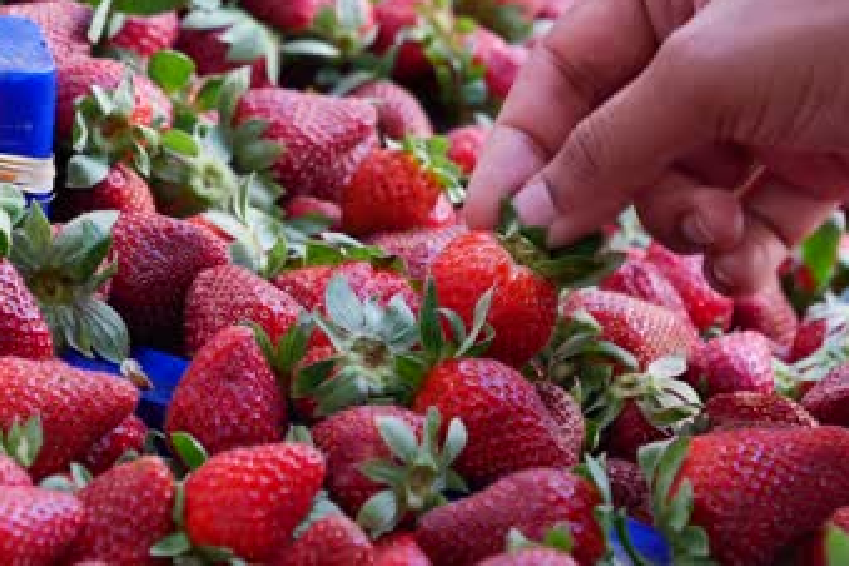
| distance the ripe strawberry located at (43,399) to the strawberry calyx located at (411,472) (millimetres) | 81 |
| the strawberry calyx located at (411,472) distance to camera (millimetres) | 545 |
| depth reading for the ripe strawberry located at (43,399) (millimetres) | 549 |
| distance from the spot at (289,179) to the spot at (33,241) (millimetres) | 148 |
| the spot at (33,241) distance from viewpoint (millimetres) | 590 |
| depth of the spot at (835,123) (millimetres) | 579 |
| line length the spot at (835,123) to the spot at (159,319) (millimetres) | 172 |
